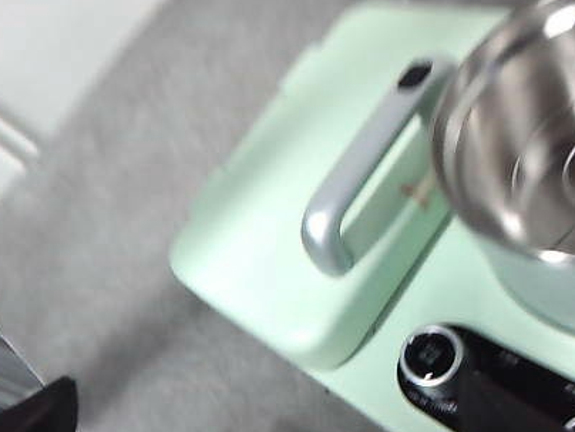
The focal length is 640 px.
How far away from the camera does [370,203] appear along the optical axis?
0.363 m

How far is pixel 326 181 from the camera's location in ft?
1.177

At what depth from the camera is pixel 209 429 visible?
46.1cm

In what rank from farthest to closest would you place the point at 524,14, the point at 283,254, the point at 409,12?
the point at 409,12, the point at 283,254, the point at 524,14

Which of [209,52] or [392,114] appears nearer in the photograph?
[392,114]

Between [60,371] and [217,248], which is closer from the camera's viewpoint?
[217,248]

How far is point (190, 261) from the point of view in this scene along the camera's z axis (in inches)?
17.31

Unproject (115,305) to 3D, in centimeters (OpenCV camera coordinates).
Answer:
(-16.0, 8.4, 59.2)

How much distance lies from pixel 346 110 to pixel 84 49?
1248 millimetres

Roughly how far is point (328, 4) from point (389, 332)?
1.382ft

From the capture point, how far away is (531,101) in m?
0.316

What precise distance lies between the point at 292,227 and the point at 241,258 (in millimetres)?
40

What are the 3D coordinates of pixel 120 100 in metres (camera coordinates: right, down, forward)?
(-0.209, -0.144, 0.803)

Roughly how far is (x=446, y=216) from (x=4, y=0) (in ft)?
4.253

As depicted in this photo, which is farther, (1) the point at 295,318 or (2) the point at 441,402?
(1) the point at 295,318

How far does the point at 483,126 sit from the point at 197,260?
208 millimetres

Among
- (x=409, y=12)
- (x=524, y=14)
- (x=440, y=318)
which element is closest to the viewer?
(x=524, y=14)

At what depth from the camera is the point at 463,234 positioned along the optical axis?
0.376 m

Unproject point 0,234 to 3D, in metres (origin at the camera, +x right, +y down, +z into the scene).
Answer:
(-0.353, 0.023, 0.780)

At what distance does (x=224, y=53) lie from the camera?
28.92 inches

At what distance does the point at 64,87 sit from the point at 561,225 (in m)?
1.411

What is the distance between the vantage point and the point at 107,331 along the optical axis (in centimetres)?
57.9

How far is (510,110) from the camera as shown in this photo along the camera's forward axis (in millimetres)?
317
